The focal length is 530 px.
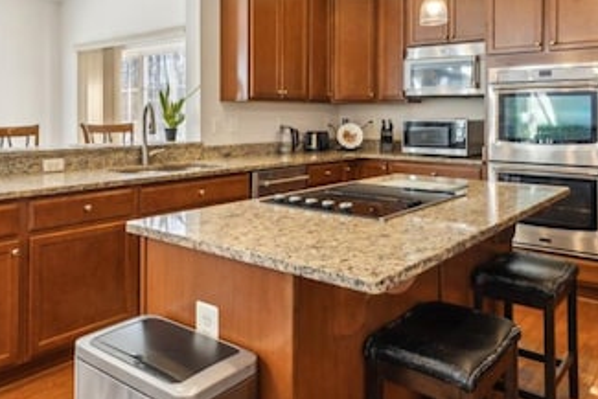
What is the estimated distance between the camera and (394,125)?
5.08m

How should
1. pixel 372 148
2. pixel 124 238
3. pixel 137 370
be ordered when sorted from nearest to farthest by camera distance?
pixel 137 370 < pixel 124 238 < pixel 372 148

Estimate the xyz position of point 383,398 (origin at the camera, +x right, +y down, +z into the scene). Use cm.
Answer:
(25, 61, 179)

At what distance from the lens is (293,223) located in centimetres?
173

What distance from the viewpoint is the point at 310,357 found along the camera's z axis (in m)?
1.45

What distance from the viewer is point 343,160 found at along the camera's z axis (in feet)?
14.5

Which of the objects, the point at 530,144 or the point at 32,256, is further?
the point at 530,144

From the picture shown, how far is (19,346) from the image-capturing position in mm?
2472

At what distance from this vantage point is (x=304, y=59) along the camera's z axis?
4415 millimetres

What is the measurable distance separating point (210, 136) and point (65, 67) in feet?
11.1

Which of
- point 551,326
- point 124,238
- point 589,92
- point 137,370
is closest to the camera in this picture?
point 137,370

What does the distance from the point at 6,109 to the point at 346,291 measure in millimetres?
5900

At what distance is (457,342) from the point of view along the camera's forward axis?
1618mm

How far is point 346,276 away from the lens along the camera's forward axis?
121 centimetres

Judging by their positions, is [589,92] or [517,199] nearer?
[517,199]

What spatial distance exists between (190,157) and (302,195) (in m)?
1.95

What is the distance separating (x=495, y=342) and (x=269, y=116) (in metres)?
3.30

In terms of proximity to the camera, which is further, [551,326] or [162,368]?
[551,326]

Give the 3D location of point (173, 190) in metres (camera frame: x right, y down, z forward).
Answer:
(-0.74, -0.06, 3.07)

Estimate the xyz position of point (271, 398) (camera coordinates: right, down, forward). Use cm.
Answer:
(-8, 50, 144)

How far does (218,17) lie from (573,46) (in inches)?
99.5

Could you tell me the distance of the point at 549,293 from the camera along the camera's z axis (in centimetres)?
218

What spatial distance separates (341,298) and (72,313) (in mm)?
1724
